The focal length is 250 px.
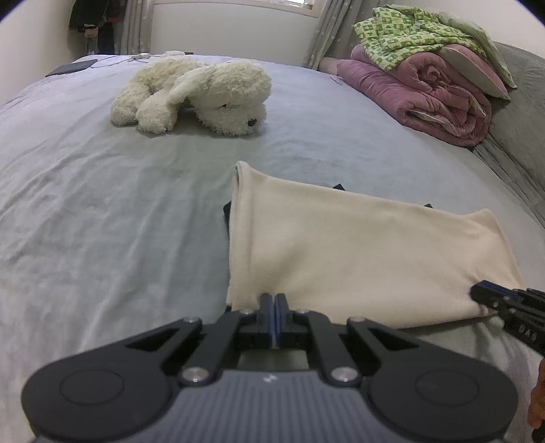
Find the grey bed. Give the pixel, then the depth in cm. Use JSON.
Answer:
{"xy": [102, 204], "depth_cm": 21.9}

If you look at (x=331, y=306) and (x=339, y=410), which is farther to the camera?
(x=331, y=306)

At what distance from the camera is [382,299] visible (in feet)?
0.579

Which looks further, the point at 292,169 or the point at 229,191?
the point at 292,169

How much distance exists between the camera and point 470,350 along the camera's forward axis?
0.594 feet

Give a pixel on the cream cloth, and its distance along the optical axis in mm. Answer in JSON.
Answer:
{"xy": [358, 252], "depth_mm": 206}

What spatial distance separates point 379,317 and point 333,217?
0.098 meters

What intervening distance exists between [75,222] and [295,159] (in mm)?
292

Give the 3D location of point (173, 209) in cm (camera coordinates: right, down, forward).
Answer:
(-9.4, -2.8, 23.4)

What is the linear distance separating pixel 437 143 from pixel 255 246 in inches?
32.21

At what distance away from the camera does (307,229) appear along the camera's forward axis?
20.6 cm

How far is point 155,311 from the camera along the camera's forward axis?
162 millimetres

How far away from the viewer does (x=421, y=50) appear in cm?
58.8

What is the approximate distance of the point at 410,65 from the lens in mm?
619

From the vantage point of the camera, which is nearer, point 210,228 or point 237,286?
point 237,286

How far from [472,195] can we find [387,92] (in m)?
0.511

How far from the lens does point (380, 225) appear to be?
23.5cm

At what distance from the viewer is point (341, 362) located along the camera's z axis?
0.066m

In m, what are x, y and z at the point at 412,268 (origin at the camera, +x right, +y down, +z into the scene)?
(0.131, 0.027, 0.207)

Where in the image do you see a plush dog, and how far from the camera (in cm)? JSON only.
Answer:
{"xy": [198, 95], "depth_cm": 31.7}
